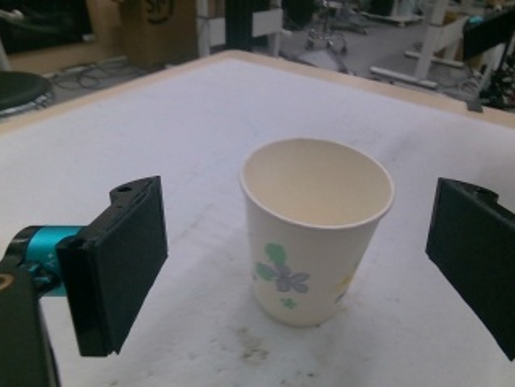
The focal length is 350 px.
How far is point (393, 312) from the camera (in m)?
0.199
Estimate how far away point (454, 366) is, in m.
0.175
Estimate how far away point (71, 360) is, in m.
0.168
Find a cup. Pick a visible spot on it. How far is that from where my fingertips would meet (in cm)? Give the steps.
Where the fingertips would meet: at (295, 216), depth ≈ 11.4 cm
Cup: at (316, 186), depth ≈ 19.5 cm
Ahead = object depth - fingertip depth = 19.5 - 11.4 = 8.1 cm
Right of the fingertips ≈ 1.9 cm
Down from the fingertips ≈ -1.1 cm
Straight-line distance = sqrt(ahead^2 + right^2 + down^2) = sqrt(8.1^2 + 1.9^2 + (-1.1)^2) = 8.4 cm
